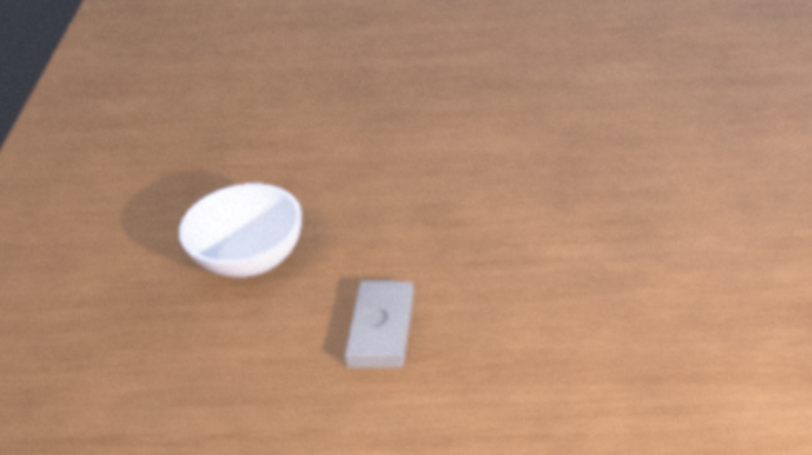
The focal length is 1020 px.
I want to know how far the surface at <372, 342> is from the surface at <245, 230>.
19.2 centimeters
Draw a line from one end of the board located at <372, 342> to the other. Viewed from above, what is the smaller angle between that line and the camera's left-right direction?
83 degrees
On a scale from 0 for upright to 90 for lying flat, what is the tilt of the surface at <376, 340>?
89 degrees
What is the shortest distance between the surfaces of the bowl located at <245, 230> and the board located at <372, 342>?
6.7 centimeters
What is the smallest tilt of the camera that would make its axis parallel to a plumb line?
49 degrees
